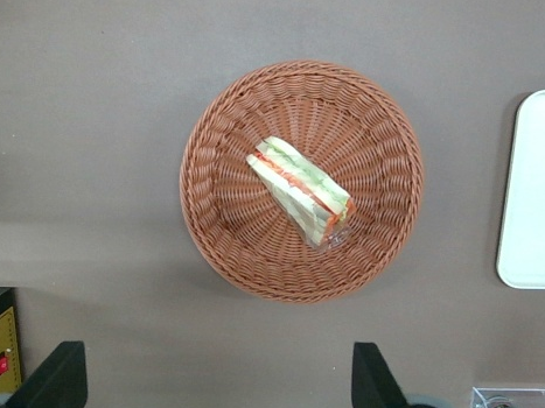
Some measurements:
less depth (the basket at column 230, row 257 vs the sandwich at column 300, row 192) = sandwich
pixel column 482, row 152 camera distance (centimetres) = 60.4
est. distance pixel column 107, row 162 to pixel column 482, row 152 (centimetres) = 49.2
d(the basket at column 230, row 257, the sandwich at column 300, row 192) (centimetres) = 13.7
